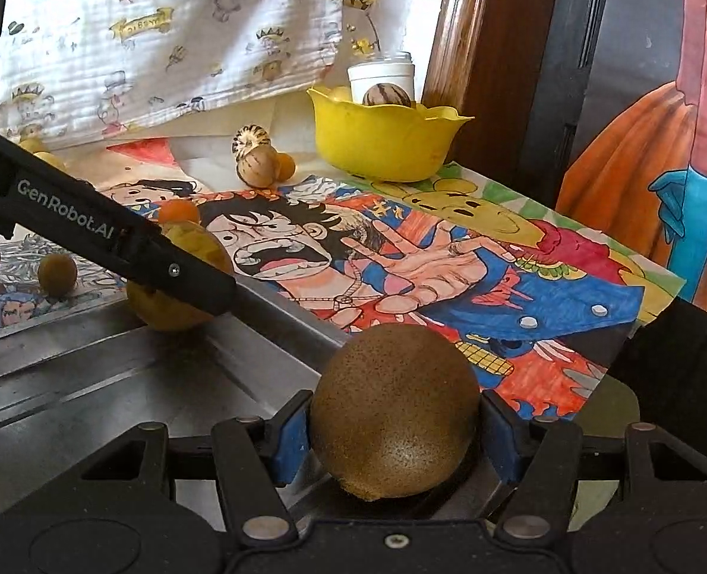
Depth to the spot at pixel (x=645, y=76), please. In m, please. 0.554
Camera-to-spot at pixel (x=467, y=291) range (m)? 0.288
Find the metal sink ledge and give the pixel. (x=95, y=377)
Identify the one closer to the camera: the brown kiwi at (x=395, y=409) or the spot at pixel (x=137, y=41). brown kiwi at (x=395, y=409)
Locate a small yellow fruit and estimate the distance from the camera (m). (x=287, y=166), 0.470 meters
